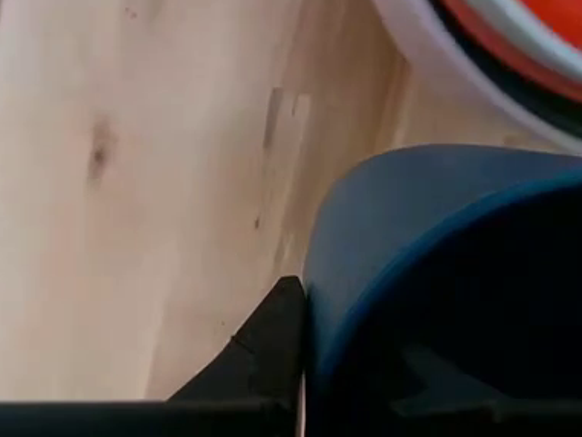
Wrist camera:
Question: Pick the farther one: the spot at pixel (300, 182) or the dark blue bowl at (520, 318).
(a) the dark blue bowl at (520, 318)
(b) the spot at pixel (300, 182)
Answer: (b) the spot at pixel (300, 182)

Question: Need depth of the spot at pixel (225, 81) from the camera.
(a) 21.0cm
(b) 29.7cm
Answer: (a) 21.0cm

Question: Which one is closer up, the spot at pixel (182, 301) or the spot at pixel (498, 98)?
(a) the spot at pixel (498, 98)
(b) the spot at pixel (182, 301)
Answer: (a) the spot at pixel (498, 98)

